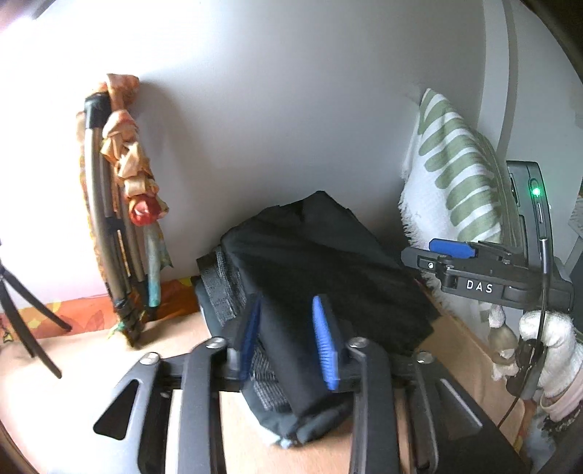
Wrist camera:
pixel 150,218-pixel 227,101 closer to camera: pixel 150,218
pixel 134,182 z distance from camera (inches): 7.0
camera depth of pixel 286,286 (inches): 7.9
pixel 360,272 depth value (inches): 8.5
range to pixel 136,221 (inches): 7.7
